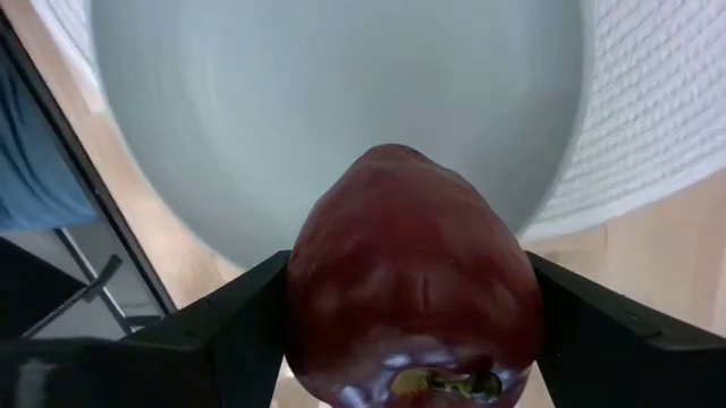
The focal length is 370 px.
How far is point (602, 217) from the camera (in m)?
0.156
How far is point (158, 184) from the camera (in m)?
0.180
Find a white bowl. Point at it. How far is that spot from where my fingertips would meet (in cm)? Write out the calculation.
Where the fingertips would meet: pixel (403, 270), depth ≈ 10.9 cm
White bowl: pixel (258, 88), depth ≈ 17.3 cm
Forward = object depth − fingertip depth = 17.3 − 10.9 = 6.4 cm
Right of the fingertips ≈ -6.2 cm
Down from the fingertips ≈ -7.5 cm
Distance = √(forward² + right² + down²) = √(6.4² + (-6.2)² + (-7.5)²) = 11.6 cm
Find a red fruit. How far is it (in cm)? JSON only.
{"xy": [414, 290], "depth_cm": 7.2}
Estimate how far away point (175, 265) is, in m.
0.248
